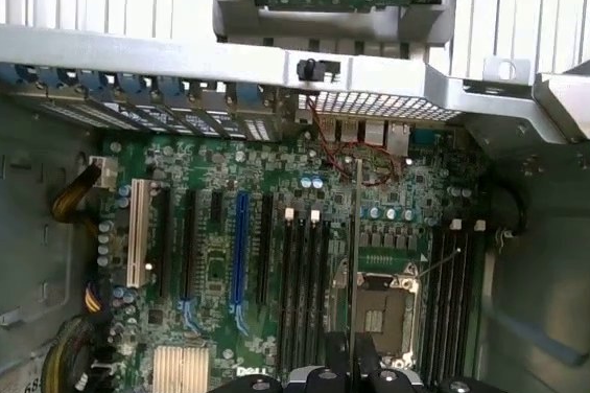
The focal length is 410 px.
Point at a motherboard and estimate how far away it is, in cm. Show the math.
Position in the image: (226, 236)
Edge pixels: (98, 268), (469, 263)
Size in pixels = √((469 − 98)² + (268 − 263)²) = 371 px
Actual size ≈ 31.0 cm
Distance = focal length × actual size ÷ size in pixels = 410 × 31.0 ÷ 371 = 34.3 cm
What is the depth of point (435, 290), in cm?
35.1
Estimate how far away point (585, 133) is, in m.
0.201
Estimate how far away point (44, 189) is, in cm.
27.3
